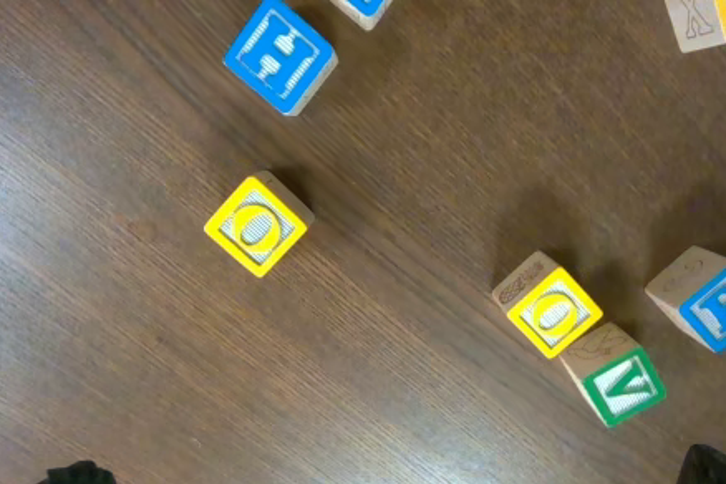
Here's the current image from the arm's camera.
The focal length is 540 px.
Can I get the width of the yellow cube at (556,312)? Report lengths in millimeters. Leave out the unit.
Answer:
40
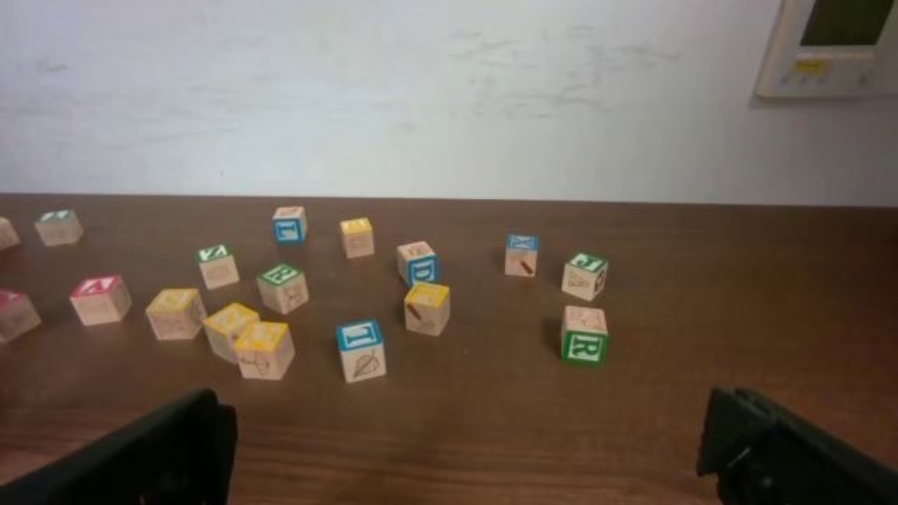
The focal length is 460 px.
Can I get the width of the cube at (359,338)? Report lengths in millimeters. Leave out the unit.
Answer:
28
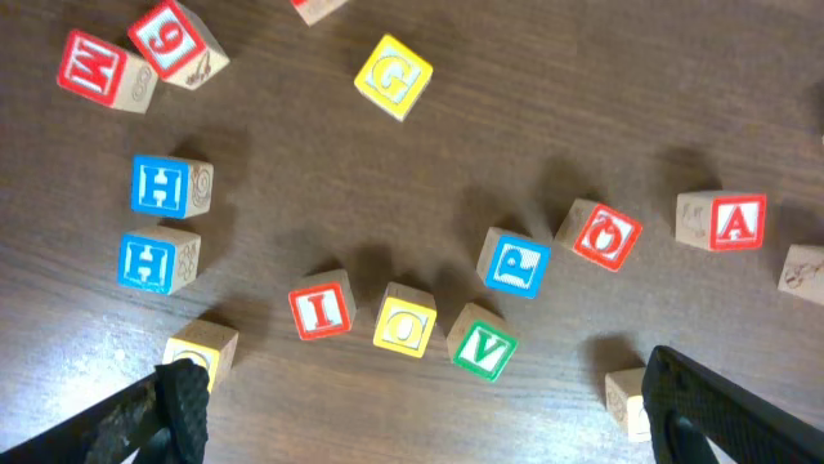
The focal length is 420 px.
Can I get the width of the red-faced cube at (599,232)? Report lengths in millimeters. Leave out the unit.
Answer:
39
